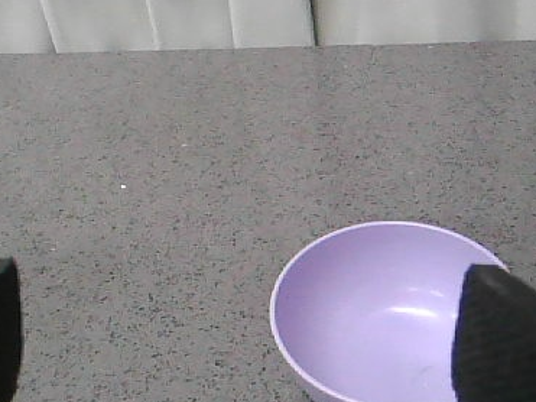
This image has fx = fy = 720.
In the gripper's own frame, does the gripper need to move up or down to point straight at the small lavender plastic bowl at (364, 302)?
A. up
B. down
B
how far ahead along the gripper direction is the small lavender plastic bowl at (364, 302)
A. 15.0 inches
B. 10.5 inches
B
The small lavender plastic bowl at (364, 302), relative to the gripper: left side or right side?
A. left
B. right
B
